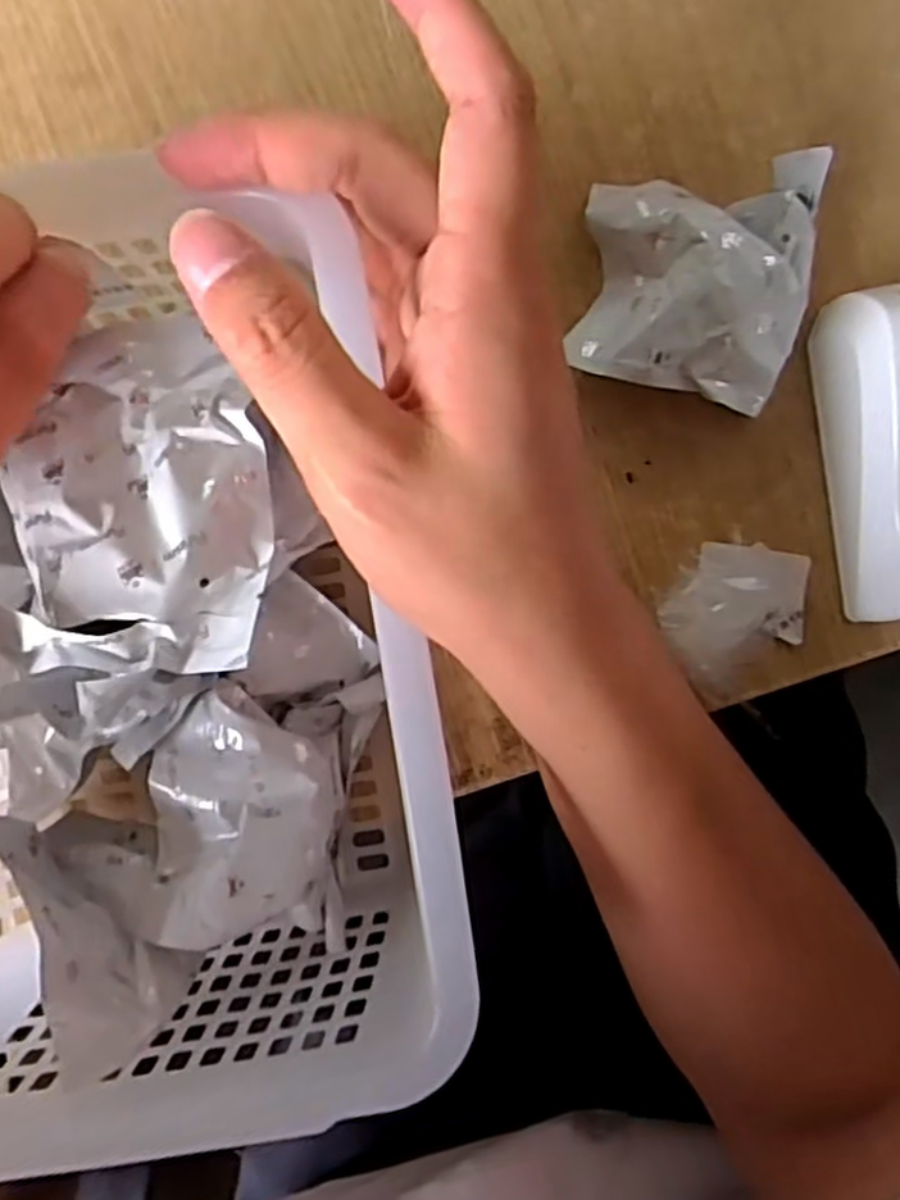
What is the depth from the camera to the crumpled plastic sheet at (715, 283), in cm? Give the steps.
Edges: (568, 362), (831, 147)
True size across the line of sight ≈ 11.9 cm
Size in pixels = √((831 − 568)² + (362 − 147)²) = 340 px
Focal length ≈ 830 px
Depth = focal length × true size / size in pixels = 830 × 11.9 / 340 = 29.1 cm
